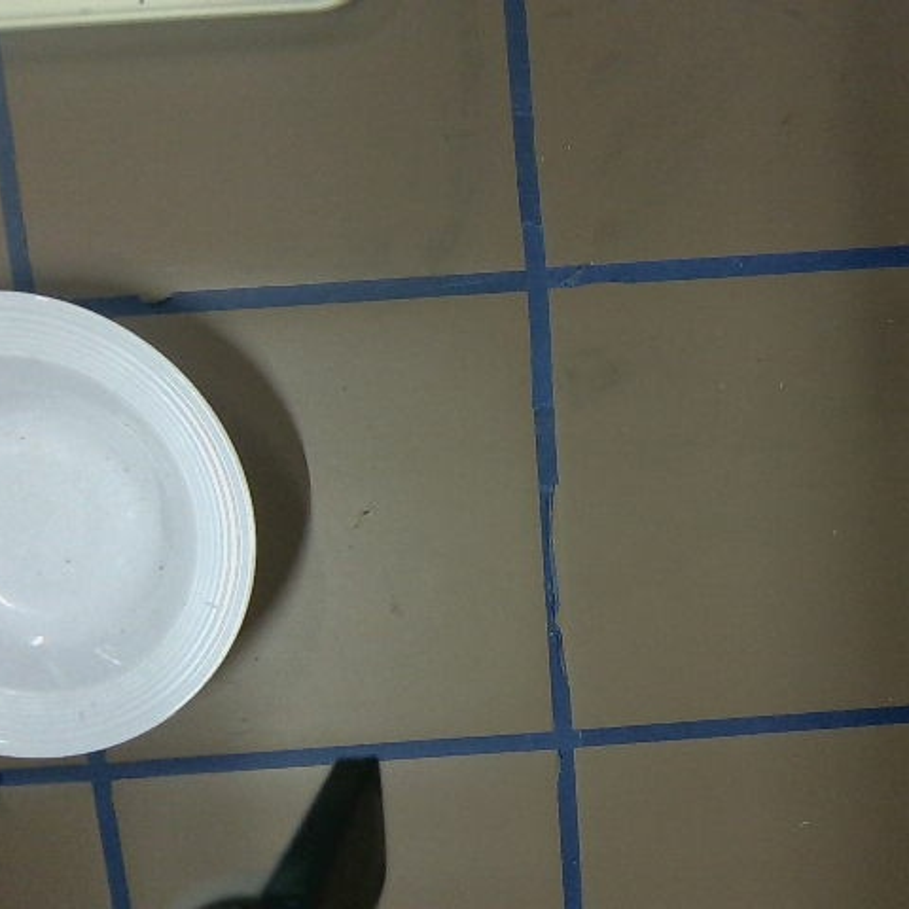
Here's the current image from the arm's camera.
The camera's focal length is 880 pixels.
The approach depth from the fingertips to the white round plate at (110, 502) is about 28 centimeters.
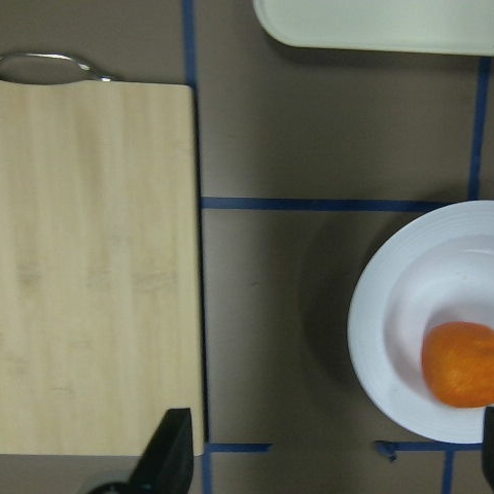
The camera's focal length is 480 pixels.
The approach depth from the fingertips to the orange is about 22 centimeters.
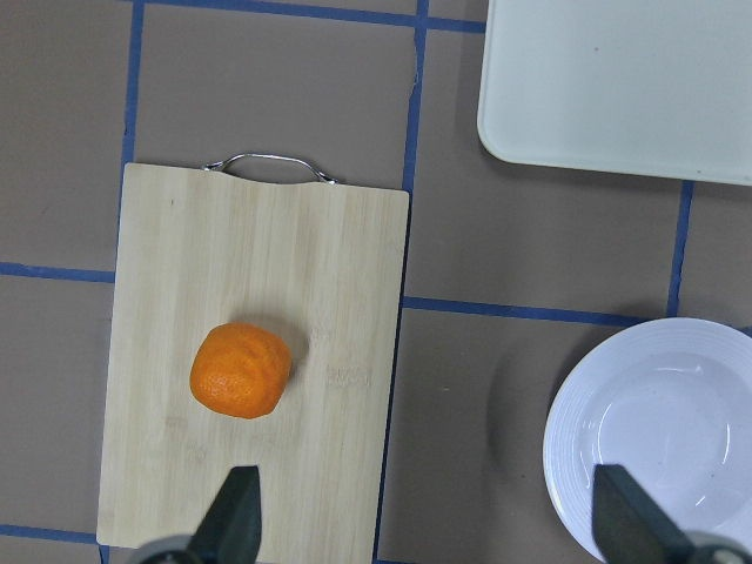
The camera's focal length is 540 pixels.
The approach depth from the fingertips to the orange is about 24 centimeters.
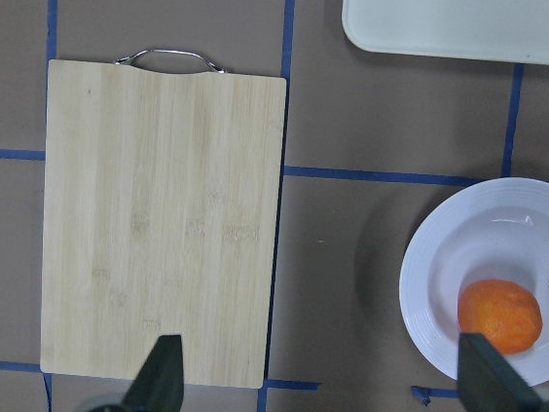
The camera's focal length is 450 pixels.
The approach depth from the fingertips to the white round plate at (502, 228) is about 32 centimeters.
